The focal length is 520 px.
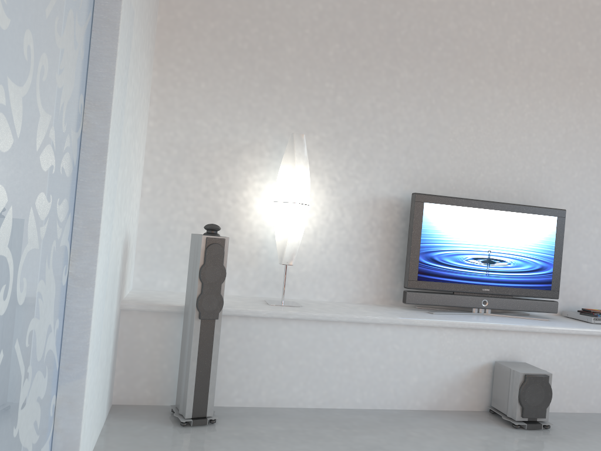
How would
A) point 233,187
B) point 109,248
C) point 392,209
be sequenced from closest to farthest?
point 109,248, point 233,187, point 392,209

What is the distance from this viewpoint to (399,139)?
4.29m

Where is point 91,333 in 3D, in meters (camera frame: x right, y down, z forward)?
(-0.85, 0.44, 2.12)

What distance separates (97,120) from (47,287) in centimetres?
72

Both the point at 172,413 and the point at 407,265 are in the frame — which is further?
the point at 407,265

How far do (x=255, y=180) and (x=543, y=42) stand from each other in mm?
2829

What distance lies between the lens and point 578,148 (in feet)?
15.2

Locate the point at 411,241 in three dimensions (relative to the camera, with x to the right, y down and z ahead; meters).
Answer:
(0.87, 0.13, 4.05)

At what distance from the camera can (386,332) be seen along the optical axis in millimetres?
3639

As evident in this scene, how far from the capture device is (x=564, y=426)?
3.63m

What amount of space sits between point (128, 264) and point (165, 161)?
880 mm

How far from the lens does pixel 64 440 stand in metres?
2.10

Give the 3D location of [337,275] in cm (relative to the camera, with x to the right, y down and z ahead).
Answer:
(30, 40, 419)

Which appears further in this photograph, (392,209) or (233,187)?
(392,209)

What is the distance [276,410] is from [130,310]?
115 cm

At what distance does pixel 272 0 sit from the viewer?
4.06 metres

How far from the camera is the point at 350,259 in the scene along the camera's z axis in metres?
4.21

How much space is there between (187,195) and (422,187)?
192 cm

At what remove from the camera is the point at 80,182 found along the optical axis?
211cm

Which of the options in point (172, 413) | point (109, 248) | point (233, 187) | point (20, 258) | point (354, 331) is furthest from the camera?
point (233, 187)

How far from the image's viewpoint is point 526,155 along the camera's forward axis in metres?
4.54

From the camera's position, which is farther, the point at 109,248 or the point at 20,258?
the point at 109,248

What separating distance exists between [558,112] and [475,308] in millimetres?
1926
